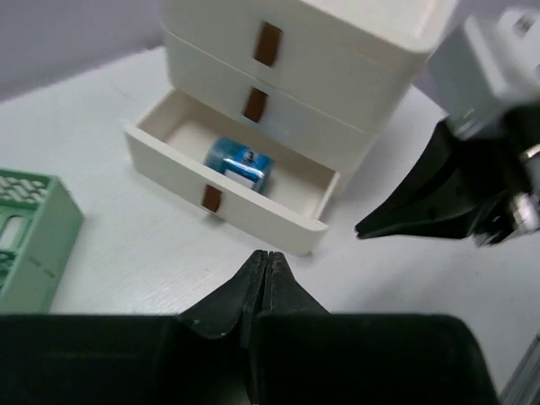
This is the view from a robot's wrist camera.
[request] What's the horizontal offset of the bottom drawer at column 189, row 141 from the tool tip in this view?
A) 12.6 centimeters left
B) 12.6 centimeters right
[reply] A
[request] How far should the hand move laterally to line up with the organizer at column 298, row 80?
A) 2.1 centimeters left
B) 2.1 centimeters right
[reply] B
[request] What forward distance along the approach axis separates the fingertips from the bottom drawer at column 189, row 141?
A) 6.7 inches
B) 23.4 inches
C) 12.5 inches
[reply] C
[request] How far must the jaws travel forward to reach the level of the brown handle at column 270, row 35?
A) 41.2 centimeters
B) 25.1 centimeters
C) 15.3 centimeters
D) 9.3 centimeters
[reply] B
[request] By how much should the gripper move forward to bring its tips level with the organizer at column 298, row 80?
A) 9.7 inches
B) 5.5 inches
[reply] A
